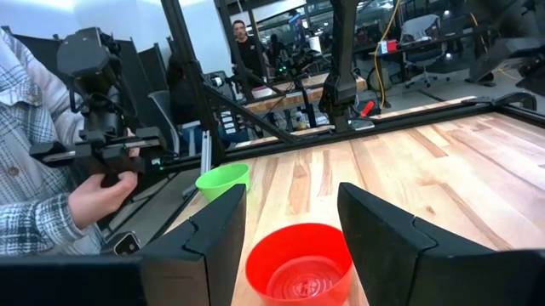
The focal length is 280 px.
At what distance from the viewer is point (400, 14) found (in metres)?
4.428

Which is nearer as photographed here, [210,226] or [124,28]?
[210,226]

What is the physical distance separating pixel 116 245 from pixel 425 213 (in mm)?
454

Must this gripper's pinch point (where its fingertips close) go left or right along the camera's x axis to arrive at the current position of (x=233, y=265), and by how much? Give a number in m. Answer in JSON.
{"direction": "left", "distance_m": 0.022}

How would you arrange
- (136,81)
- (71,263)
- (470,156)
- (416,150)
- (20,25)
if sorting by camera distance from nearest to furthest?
(71,263)
(470,156)
(416,150)
(20,25)
(136,81)

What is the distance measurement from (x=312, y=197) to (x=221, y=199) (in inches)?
17.04

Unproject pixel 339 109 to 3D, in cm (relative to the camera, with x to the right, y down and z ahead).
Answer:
(17.8, -11.7, 73.6)

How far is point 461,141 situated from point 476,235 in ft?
1.018

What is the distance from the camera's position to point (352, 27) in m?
0.612

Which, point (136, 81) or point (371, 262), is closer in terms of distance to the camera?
point (371, 262)

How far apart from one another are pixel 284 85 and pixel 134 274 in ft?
7.281

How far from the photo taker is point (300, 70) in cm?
193.8

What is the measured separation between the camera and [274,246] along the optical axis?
348 millimetres

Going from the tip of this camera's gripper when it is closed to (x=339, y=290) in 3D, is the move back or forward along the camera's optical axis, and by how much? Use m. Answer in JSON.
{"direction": "forward", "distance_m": 0.153}

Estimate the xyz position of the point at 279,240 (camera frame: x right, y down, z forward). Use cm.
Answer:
(0.9, 11.1, 35.0)

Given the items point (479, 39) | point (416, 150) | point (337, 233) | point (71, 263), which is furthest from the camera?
point (479, 39)

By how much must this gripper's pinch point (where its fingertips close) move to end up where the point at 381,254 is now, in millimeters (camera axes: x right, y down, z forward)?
(19, 9, -34)

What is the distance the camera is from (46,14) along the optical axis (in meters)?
2.929

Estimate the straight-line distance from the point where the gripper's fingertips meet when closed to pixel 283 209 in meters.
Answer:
0.394

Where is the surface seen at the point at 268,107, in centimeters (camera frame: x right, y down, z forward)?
(-2.6, -31.6, 192.5)

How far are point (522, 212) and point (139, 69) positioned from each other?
13.590ft

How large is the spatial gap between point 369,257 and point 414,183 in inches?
17.29

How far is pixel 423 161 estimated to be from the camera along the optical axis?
0.529m

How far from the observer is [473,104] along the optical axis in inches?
28.09

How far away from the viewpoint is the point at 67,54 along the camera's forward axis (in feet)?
1.117

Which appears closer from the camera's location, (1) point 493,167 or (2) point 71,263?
(2) point 71,263

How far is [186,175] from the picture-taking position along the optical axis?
0.902m
